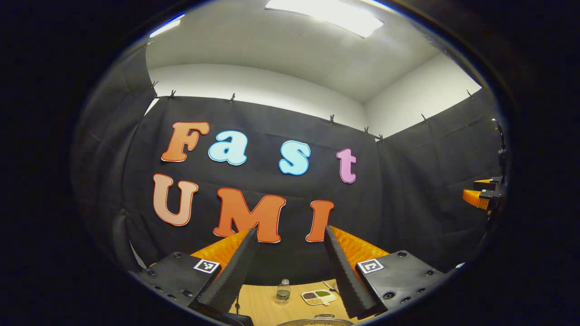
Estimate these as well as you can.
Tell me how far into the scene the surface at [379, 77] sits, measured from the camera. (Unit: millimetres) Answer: About 1531 millimetres.
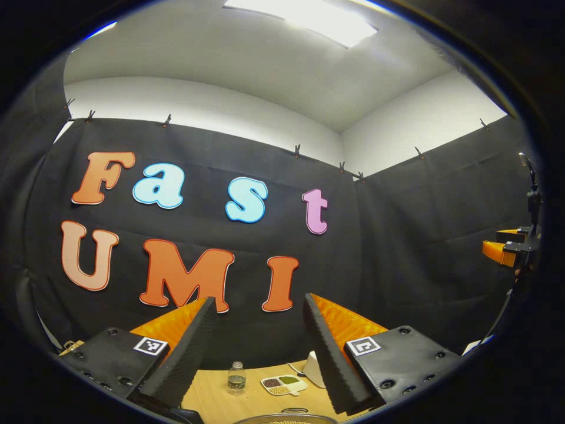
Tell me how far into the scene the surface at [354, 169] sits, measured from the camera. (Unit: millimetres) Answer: About 2244 millimetres.
